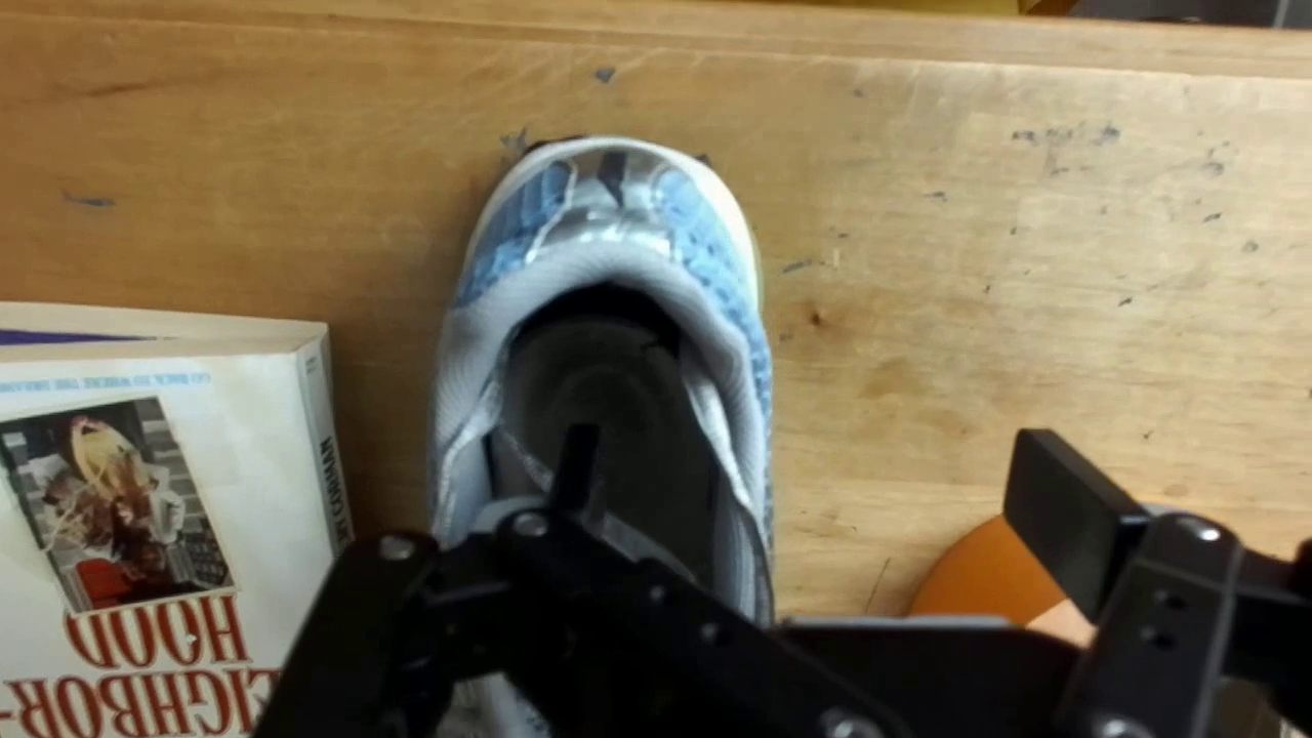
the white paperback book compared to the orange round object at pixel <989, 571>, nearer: The white paperback book
